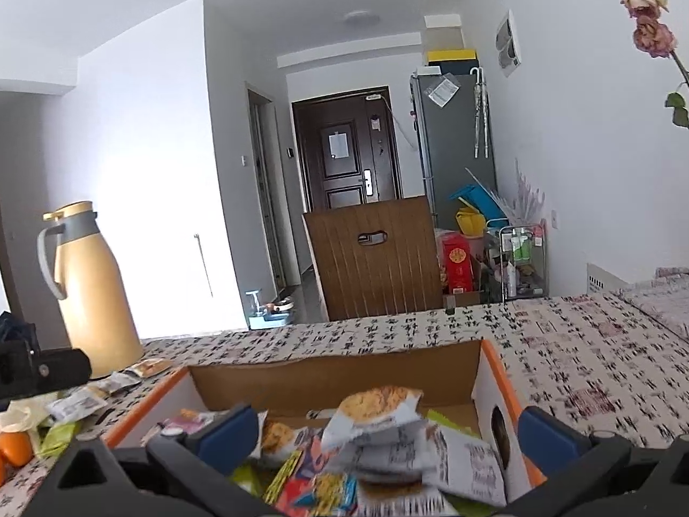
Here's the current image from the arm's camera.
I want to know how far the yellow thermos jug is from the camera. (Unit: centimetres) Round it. about 54 cm
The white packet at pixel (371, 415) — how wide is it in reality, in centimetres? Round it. about 5 cm
